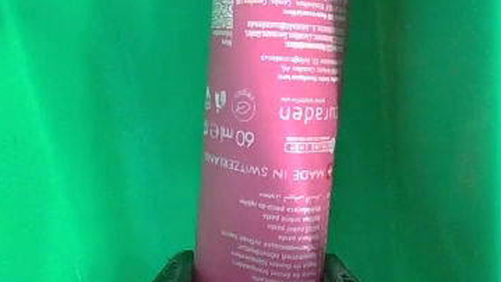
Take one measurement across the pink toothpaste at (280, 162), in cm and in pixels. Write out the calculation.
Real size ≈ 2.9 cm
Endpoints: (203, 160), (333, 165)
Size in the image = √((333 − 203)² + (165 − 160)²) = 130 px
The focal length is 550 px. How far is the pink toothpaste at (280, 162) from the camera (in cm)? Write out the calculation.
Depth = focal length × real size ÷ size in the image = 550 × 2.9 ÷ 130 = 12.3 cm
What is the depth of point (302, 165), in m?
0.116
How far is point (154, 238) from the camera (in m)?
0.168
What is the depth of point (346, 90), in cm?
15.0
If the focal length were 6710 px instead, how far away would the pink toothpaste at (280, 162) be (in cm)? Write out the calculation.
Depth = focal length × real size ÷ size in the image = 6710 × 2.9 ÷ 130 = 149.7 cm
